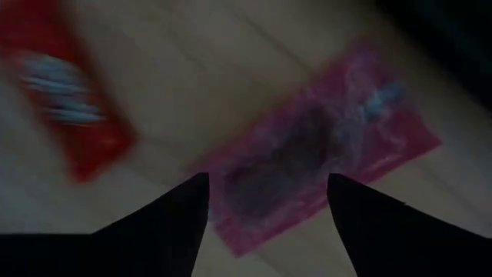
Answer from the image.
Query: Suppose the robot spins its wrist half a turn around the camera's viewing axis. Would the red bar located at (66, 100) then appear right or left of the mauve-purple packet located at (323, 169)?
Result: Right.
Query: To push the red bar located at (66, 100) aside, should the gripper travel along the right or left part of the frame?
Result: Left.
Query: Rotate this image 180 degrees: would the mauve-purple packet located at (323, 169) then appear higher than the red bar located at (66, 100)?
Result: Yes.
